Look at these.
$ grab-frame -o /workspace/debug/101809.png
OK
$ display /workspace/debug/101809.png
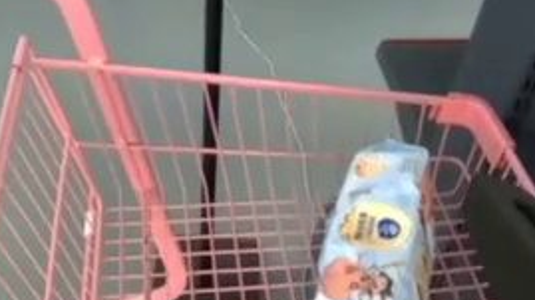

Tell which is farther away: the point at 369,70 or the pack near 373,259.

the point at 369,70

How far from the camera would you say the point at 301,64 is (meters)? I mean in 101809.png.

approximately 1.94 meters

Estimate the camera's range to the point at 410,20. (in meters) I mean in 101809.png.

approximately 2.17 meters

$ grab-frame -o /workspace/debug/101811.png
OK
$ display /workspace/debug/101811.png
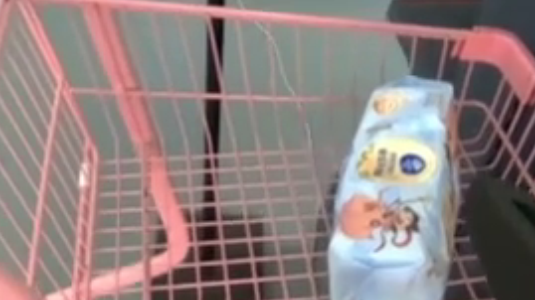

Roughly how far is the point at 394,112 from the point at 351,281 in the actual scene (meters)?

approximately 0.17 meters

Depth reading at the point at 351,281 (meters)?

approximately 0.47 meters

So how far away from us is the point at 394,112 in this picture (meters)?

approximately 0.57 meters

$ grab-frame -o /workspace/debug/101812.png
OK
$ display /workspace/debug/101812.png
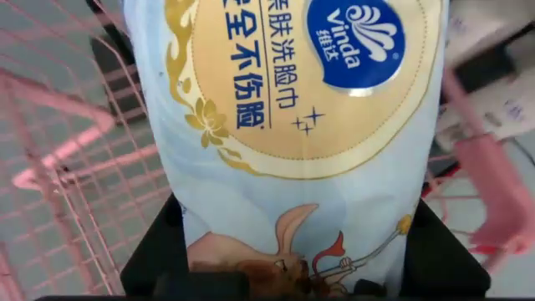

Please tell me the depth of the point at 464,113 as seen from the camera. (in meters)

approximately 0.21 meters

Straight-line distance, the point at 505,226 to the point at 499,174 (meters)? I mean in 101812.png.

approximately 0.04 meters

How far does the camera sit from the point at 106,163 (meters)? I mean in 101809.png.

approximately 1.54 meters

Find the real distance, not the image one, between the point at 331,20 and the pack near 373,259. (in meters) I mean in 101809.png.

approximately 1.64 meters

